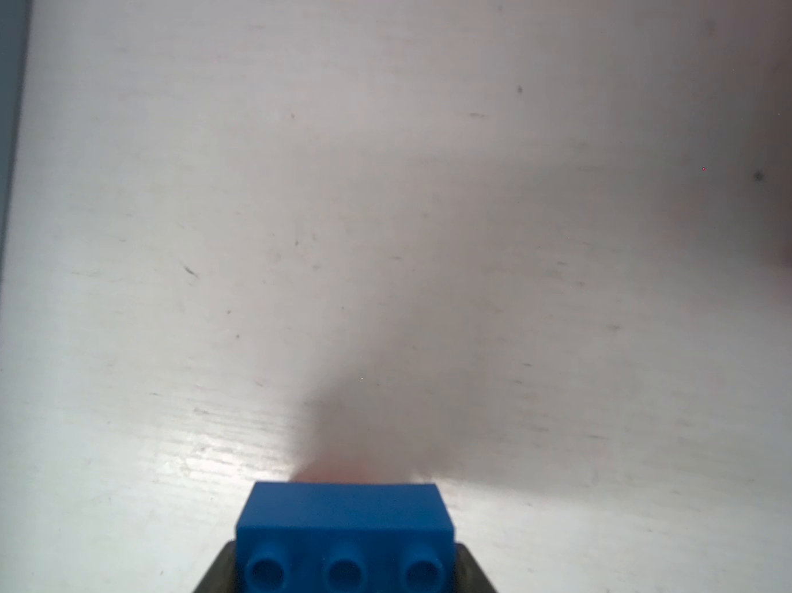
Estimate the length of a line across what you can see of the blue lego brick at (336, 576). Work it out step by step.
Actual size ≈ 4.3 cm
Opposite edges: (237, 575), (451, 578)
Apparent size = sqrt((451 - 237)^2 + (578 - 575)^2) = 214 px
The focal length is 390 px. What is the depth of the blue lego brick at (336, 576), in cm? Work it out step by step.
Distance = focal length * actual size / apparent size = 390 * 4.3 / 214 = 7.8 cm
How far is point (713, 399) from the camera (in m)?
0.11
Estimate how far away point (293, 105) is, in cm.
9.9
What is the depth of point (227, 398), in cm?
11.7
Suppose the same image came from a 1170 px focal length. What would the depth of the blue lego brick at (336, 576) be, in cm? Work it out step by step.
Distance = focal length * actual size / apparent size = 1170 * 4.3 / 214 = 23.5 cm
